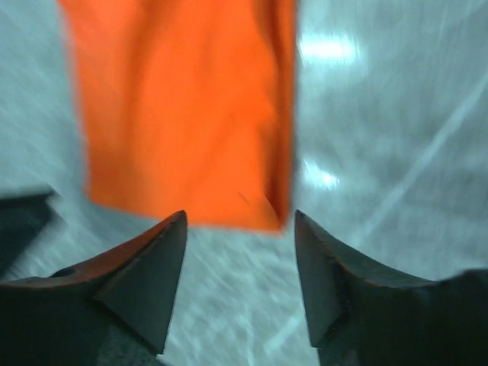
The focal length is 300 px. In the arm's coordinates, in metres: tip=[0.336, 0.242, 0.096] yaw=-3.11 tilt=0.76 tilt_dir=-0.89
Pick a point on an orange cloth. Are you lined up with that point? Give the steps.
Orange cloth: pixel (184, 81)
Going straight down, the gripper lands at: (299, 178)
Offset right in the image ≈ -0.091 m
Offset up in the image ≈ 0.067 m
Image right, in the arm's axes = (cos(yaw), sin(yaw)) = (cos(-3.11), sin(-3.11)) = (-1.000, -0.032)
Image up, in the arm's axes = (-sin(yaw), cos(yaw)) = (0.032, -1.000)
Move = offset right · image right + offset up · image up = -0.091 · (-1.000, -0.032) + 0.067 · (0.032, -1.000) = (0.093, -0.064) m
Goal = tip + move = (0.336, 0.242) + (0.093, -0.064) = (0.429, 0.178) m
Length of the move = √(0.093² + (-0.064)²) = 0.113 m
Lined up (within 0.02 m)? 0.113 ≥ 0.02, so no
